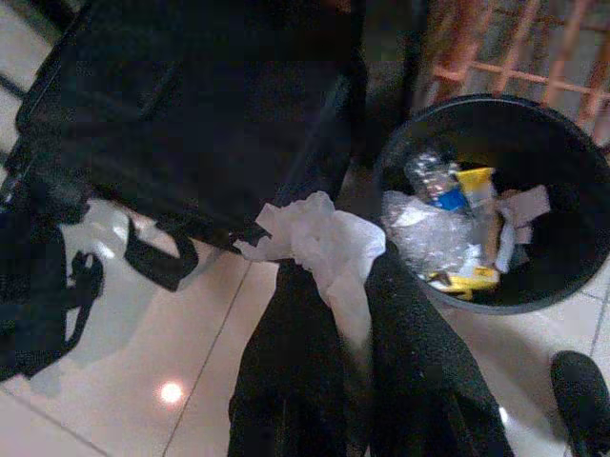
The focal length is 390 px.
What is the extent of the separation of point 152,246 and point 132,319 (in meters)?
0.135

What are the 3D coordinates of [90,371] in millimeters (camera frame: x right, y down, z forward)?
(-389, 255, 668)

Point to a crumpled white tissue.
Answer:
(320,238)

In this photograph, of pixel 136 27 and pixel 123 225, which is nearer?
pixel 136 27

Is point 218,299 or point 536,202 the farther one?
point 218,299

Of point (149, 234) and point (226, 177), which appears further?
point (149, 234)

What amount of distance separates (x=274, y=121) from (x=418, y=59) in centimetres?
17.8

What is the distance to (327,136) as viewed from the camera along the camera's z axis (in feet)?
1.515

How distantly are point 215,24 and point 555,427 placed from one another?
0.742 meters

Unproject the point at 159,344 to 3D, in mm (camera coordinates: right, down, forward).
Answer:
(-262, 203, 661)

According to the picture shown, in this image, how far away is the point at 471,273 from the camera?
51.2 centimetres

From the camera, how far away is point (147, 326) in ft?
2.201

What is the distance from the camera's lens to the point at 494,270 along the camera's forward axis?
51.1cm

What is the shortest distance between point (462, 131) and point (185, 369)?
57.1cm

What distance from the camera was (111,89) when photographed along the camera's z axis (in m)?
0.506

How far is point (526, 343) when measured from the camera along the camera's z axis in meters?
0.588

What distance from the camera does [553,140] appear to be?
1.524ft

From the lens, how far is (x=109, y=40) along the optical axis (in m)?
0.523
